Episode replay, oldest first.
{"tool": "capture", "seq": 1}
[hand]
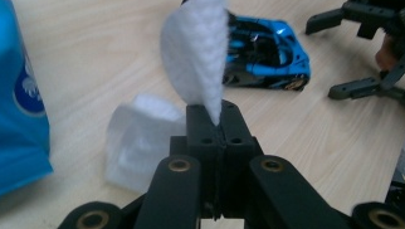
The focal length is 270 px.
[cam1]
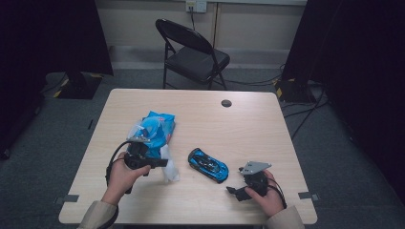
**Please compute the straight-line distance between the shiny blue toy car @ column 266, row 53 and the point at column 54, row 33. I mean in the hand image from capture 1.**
Around 161 millimetres

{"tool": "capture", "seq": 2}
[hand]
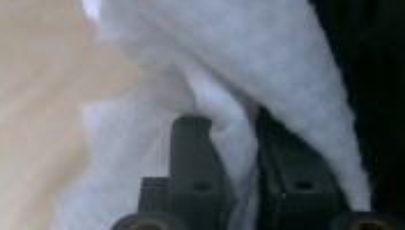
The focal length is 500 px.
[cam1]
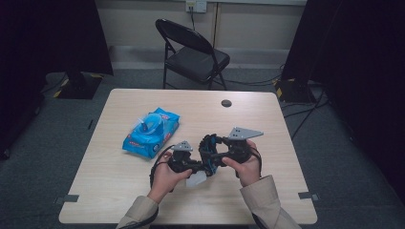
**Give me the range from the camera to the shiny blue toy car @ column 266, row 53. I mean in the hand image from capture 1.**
Around 228 millimetres

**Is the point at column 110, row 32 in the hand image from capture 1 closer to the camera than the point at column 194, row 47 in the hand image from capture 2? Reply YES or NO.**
NO

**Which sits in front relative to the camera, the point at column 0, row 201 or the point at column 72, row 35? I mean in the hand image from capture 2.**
The point at column 0, row 201

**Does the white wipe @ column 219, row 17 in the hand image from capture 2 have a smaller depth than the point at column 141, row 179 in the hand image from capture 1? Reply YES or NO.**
YES

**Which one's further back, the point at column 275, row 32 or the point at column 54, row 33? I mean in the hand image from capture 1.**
The point at column 275, row 32

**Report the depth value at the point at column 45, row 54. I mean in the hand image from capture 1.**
Around 169 millimetres

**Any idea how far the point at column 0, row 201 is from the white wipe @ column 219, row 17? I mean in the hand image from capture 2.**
Around 81 millimetres

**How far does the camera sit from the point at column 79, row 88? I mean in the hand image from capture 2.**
Around 167 millimetres

